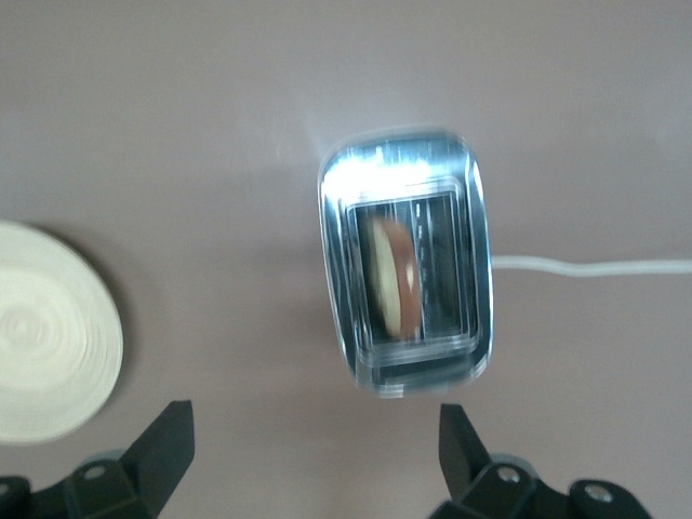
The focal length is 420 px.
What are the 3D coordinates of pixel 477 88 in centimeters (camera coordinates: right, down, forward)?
(16.7, -22.5, 54.0)

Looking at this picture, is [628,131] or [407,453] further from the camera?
[407,453]

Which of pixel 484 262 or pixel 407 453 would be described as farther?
pixel 407 453

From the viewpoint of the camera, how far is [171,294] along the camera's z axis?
0.582 metres

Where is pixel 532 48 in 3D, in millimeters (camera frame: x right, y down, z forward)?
(236, -274, 532)

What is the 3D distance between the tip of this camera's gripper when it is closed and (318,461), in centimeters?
52.5

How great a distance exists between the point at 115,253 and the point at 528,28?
2.036 ft

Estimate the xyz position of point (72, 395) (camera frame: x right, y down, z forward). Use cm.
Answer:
(-38.4, 18.7, 57.8)

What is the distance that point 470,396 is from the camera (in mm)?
614

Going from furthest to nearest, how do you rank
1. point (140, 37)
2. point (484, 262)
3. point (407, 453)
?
point (407, 453)
point (140, 37)
point (484, 262)

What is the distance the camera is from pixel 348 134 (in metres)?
0.547

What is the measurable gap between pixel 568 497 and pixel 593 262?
56.3 centimetres

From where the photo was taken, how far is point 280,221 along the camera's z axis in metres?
0.565

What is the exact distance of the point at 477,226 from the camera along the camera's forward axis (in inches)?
15.26

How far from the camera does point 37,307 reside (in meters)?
0.571

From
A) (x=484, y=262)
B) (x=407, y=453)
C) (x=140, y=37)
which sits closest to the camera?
(x=484, y=262)

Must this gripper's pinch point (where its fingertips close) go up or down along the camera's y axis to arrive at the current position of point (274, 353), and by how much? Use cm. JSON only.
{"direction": "down", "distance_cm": 7.1}

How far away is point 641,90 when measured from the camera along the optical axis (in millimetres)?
543

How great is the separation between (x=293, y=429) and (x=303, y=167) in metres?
0.381

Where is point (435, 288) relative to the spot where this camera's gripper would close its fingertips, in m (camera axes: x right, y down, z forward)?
(0.095, -0.033, 0.246)

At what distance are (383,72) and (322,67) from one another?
7.8 centimetres

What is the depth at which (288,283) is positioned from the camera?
58.0 centimetres

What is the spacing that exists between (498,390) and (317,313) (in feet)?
0.956

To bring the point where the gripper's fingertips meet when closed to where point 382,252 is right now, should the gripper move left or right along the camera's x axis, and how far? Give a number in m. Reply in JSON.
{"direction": "right", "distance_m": 0.040}

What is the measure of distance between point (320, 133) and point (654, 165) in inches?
17.81

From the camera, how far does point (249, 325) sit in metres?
0.590
